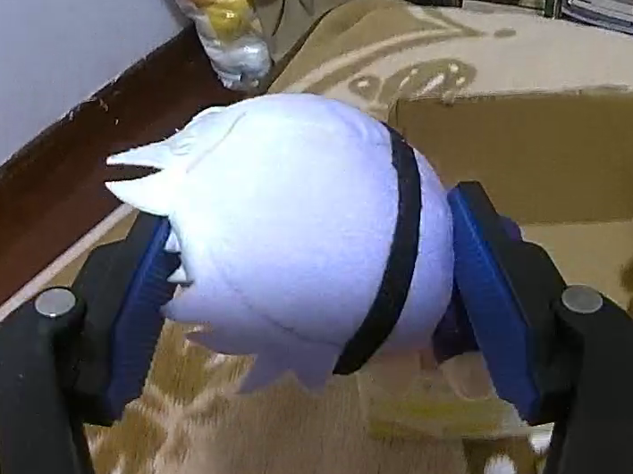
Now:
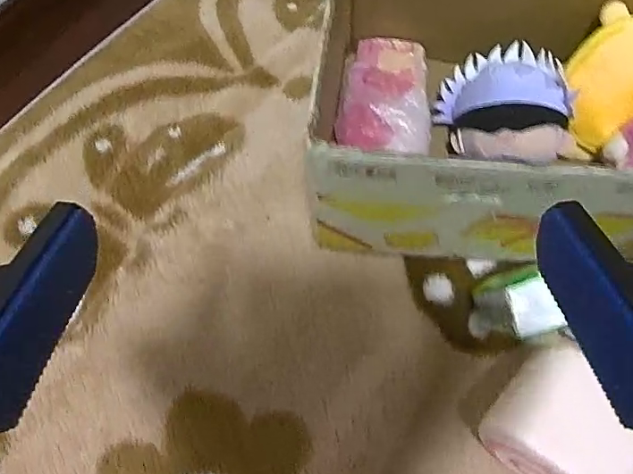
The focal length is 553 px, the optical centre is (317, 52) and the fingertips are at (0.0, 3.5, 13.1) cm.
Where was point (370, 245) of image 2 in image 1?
[426, 433]
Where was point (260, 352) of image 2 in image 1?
out of view
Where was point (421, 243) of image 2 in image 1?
[482, 426]
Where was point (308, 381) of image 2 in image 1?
out of view
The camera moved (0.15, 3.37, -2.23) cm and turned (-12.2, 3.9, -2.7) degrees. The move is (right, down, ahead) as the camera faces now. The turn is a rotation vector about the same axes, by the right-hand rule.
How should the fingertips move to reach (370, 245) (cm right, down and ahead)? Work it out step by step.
Match in image 1: (426, 433)
Lens distortion: too large to triangulate
Depth ≈ 27.1 cm
Right of the camera ≈ 2.7 cm
Down from the camera ≈ 9.9 cm
Offset = (right, down, depth) − fingertips = (2.7, 9.9, 27.1) − (0.0, 3.5, 13.1) = (2.7, 6.4, 14.0) cm
If I closed now, would that point be between the fingertips? no
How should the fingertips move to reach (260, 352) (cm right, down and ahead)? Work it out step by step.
Match in image 1: out of view, so can't triangulate
Depth ≈ 24.3 cm
Right of the camera ≈ -2.8 cm
Down from the camera ≈ 14.8 cm
Offset = (right, down, depth) − fingertips = (-2.8, 14.8, 24.3) − (0.0, 3.5, 13.1) = (-2.8, 11.3, 11.2) cm
If I closed now, would that point be between the fingertips? no
